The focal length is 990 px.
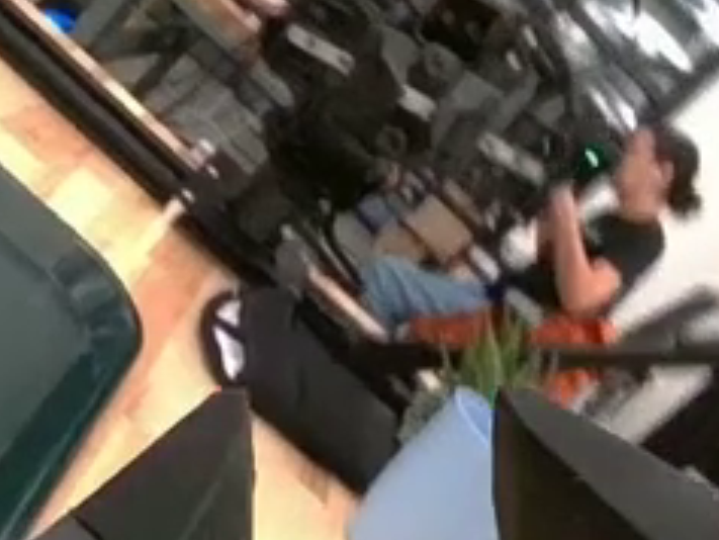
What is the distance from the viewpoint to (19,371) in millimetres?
422

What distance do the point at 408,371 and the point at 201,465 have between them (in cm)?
70.2

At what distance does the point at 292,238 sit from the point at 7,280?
0.348 meters

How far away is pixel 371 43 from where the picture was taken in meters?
0.591

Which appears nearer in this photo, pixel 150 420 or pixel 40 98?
pixel 150 420

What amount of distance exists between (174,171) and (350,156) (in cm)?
14.6

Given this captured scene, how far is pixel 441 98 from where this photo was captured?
1.913 ft

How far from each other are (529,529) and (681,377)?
768mm

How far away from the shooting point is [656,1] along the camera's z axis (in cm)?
399.6

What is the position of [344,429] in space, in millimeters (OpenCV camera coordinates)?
(-11, 101, 628)

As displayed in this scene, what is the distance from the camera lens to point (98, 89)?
2.683 feet

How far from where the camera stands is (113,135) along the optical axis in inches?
29.53

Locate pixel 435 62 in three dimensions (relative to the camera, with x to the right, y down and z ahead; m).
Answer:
(0.044, -0.124, 0.591)

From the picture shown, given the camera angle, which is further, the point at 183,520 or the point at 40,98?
the point at 40,98

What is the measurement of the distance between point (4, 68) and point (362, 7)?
11.33 inches

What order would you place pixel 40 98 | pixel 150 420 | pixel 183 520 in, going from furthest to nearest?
1. pixel 40 98
2. pixel 150 420
3. pixel 183 520

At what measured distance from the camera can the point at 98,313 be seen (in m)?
0.486

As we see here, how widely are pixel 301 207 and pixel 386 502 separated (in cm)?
29.6

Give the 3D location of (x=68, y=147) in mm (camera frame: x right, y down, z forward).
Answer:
(-206, -87, 679)

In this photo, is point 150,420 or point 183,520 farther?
point 150,420

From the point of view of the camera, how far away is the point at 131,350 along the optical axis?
1.502ft

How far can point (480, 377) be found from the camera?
2.204ft

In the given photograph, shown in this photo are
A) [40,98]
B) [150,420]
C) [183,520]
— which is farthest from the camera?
[40,98]
